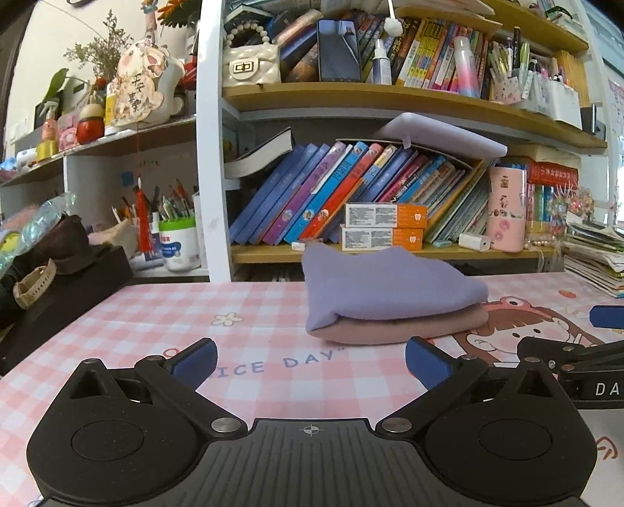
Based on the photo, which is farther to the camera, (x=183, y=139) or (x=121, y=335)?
(x=183, y=139)

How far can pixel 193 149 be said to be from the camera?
0.69m

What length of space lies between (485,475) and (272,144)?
505 mm

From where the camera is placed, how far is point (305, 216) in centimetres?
54.1

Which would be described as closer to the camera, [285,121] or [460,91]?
[460,91]

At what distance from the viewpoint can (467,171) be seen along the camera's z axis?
51.1 centimetres

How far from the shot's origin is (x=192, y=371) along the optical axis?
10.6 centimetres

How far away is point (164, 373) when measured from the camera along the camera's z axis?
80mm

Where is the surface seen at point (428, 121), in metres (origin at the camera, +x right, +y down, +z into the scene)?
(0.182, -0.232, 0.389)

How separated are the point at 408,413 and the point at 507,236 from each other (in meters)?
0.55

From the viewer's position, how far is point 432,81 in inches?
18.22

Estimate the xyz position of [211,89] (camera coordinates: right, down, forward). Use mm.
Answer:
(-165, -296, 390)

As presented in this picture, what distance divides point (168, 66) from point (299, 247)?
0.41 meters

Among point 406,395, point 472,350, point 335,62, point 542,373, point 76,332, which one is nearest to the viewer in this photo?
point 542,373

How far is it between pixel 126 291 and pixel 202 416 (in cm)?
48.8

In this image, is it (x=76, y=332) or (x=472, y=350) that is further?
(x=76, y=332)

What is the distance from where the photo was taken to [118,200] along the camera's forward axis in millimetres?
630

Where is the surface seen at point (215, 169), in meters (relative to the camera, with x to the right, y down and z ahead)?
(-0.156, -0.161, 0.431)

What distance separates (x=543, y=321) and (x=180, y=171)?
0.85 metres

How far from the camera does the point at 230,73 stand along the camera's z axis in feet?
1.31

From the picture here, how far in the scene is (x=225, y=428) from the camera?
0.06 m

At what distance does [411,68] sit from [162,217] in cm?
62.8

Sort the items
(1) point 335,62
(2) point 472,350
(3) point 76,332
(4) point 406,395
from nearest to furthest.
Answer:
(4) point 406,395 < (2) point 472,350 < (3) point 76,332 < (1) point 335,62
